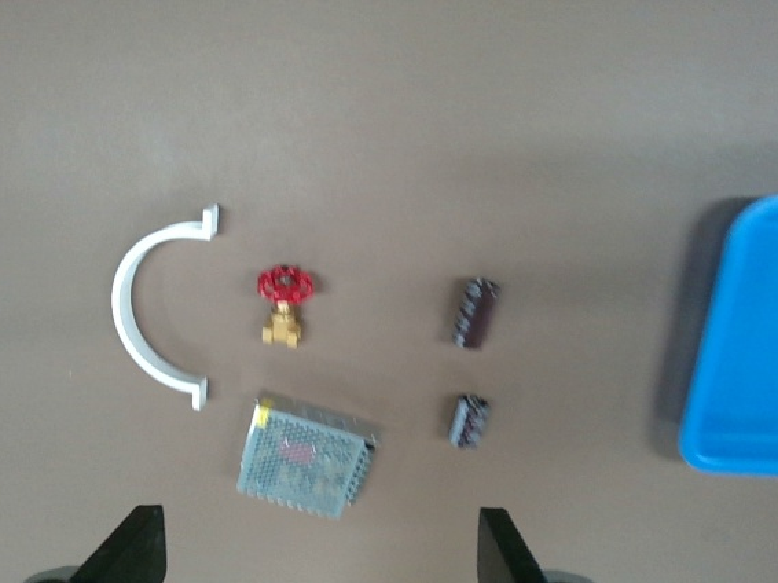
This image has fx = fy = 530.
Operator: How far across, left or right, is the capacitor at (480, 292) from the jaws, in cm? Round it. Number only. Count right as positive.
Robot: 12
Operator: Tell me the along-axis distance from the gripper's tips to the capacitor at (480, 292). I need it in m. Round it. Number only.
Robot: 0.33
